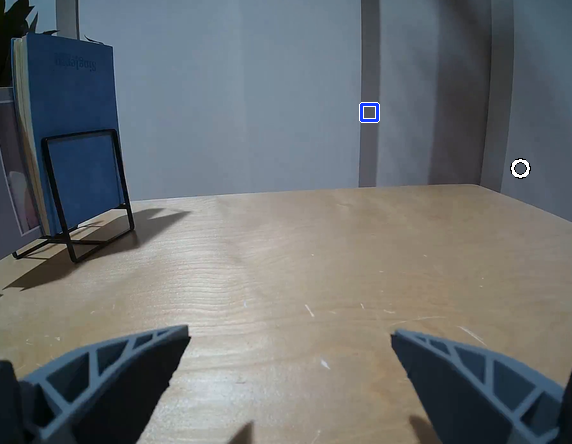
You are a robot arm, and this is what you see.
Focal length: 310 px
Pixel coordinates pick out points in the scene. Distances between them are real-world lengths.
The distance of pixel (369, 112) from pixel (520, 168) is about 0.8 m.
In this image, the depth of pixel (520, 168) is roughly 1.5 m.
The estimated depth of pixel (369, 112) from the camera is 1.6 m.
